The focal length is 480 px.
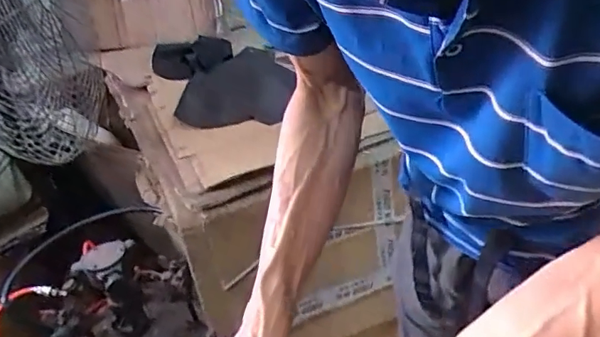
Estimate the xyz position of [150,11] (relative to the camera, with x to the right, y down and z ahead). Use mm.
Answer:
(-446, -467, 1437)

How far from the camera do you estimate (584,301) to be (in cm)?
31.6

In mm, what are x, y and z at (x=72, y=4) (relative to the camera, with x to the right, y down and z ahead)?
(-619, -445, 1309)

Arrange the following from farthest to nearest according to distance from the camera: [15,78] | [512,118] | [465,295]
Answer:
[15,78] → [465,295] → [512,118]

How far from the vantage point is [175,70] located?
122.9 centimetres

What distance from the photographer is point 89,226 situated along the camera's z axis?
4.189 feet

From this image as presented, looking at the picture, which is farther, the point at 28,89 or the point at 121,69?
the point at 121,69

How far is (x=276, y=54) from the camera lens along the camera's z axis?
1224 mm

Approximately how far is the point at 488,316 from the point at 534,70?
19.8cm

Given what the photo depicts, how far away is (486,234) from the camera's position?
499mm

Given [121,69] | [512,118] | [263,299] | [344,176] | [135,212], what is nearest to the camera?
[512,118]

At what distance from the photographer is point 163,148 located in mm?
988

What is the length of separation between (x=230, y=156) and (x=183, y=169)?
0.122 m

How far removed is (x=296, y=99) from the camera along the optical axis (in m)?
0.494

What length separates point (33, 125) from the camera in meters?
0.964

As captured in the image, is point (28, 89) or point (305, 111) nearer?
point (305, 111)

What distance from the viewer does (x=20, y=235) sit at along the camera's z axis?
1237mm

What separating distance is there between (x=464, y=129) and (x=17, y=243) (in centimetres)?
124.4

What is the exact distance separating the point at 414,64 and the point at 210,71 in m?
0.956

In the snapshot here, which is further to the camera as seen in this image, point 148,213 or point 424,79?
point 148,213

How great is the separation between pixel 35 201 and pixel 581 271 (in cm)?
127.5

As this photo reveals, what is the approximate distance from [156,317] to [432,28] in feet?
3.034

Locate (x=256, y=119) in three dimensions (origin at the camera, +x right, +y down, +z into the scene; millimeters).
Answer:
(-95, -107, 1063)
